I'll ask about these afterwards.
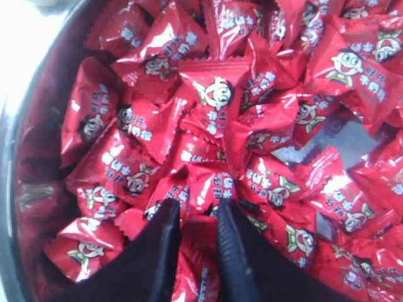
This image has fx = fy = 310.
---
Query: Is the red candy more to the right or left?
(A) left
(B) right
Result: (A)
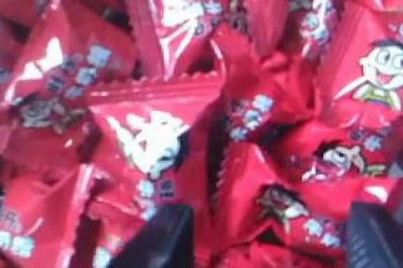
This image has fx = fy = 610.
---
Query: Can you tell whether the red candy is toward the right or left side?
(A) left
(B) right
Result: (A)
